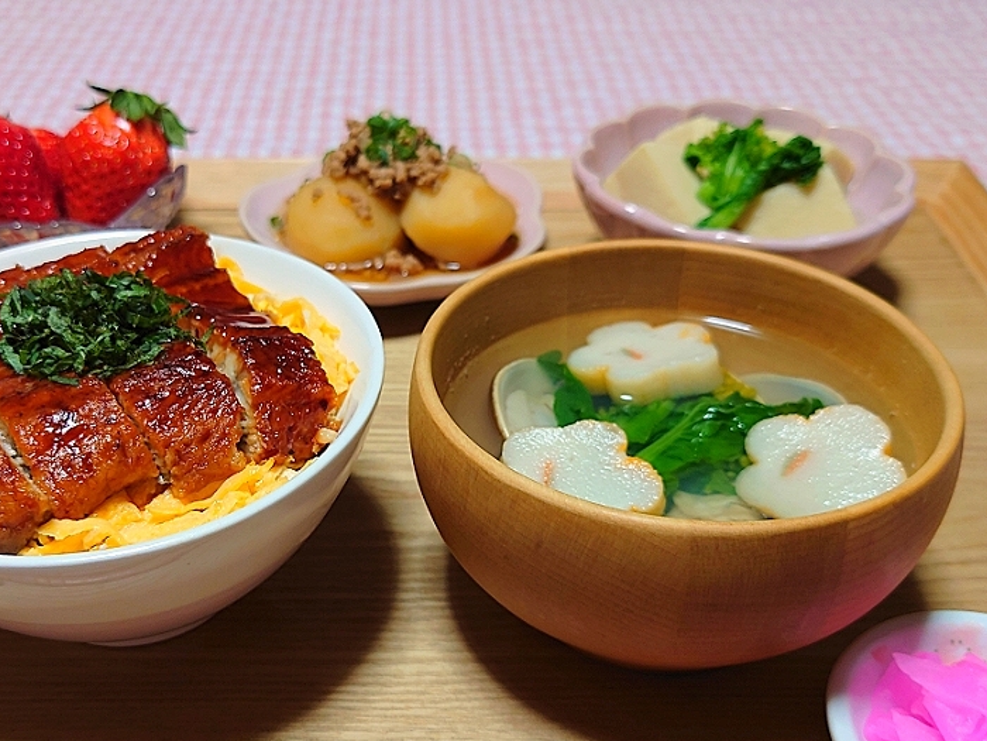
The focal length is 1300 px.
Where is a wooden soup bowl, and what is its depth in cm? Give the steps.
Location: (678, 556)
Opposite edges: (413, 456), (956, 470)
Apparent size = sqrt((956 - 413)^2 + (470 - 456)^2) = 543 px
Physical size: about 11.5 cm
Distance = focal length * physical size / apparent size = 1300 * 11.5 / 543 = 27.5 cm
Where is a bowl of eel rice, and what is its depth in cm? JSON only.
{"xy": [86, 438], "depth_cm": 30.1}
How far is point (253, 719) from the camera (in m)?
0.300
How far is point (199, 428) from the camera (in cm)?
30.6
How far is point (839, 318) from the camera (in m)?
0.327
